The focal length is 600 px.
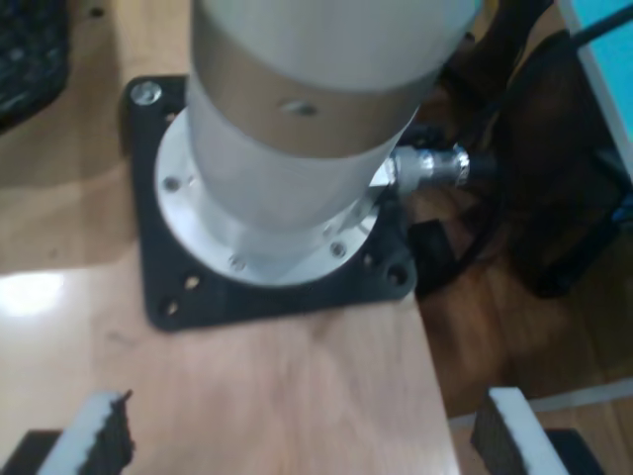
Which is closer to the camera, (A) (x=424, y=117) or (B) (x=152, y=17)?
(B) (x=152, y=17)

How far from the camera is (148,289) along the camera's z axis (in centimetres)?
29.9

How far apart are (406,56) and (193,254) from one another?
0.562ft

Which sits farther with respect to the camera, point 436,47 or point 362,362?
point 362,362

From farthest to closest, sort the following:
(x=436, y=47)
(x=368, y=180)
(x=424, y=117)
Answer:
(x=424, y=117), (x=368, y=180), (x=436, y=47)

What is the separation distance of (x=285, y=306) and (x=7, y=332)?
0.431 feet

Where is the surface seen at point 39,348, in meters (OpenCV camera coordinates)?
(-0.130, 0.050, 0.284)

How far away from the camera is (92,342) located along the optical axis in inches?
11.42

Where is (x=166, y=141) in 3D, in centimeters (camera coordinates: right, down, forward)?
(-7.9, -5.3, 31.9)

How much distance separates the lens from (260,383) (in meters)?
0.299

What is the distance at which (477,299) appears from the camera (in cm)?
113.4

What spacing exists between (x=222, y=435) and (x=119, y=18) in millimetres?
244

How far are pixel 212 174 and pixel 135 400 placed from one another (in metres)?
0.114

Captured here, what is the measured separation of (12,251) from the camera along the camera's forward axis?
0.298 meters

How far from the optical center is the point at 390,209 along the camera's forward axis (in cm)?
34.2

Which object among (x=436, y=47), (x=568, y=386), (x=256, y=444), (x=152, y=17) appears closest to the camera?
(x=436, y=47)

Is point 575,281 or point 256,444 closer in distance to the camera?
point 256,444

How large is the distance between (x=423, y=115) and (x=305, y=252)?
1036 millimetres

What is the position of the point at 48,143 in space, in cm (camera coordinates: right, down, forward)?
(-14.2, -5.2, 32.2)

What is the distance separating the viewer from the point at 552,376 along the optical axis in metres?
1.116

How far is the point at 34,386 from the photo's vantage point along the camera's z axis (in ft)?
0.913

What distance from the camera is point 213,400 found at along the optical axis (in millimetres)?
292

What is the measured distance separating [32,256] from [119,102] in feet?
0.323
